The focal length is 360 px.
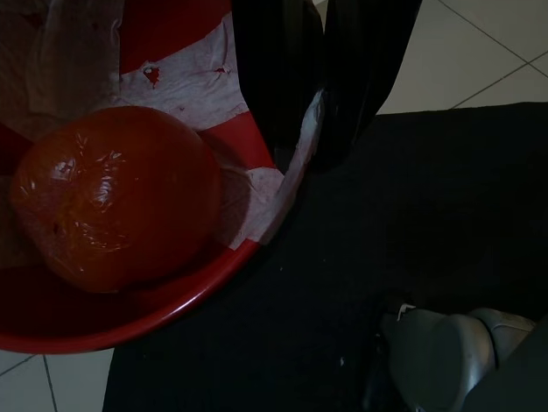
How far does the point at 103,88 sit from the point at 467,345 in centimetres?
30.4

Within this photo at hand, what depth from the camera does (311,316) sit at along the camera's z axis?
0.614 meters

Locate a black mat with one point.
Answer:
[389,241]

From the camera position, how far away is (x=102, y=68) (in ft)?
0.550

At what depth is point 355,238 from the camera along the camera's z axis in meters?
0.650

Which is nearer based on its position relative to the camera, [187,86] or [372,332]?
[187,86]

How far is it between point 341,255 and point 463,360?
1.212 feet

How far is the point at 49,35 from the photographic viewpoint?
0.163 metres

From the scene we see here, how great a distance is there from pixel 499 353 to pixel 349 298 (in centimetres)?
35.6

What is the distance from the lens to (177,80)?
0.523ft

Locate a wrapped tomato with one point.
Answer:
(114, 196)

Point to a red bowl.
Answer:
(172, 308)

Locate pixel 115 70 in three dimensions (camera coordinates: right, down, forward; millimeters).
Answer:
(-76, -65, 169)

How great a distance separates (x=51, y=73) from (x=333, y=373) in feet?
1.875

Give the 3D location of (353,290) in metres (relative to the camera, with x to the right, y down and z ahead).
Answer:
(0.137, 0.146, 0.617)

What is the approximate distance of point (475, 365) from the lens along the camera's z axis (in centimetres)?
26.4

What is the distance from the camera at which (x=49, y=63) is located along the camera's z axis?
0.161 m

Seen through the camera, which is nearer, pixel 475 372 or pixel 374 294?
pixel 475 372

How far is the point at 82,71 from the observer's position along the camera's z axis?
16.6 cm
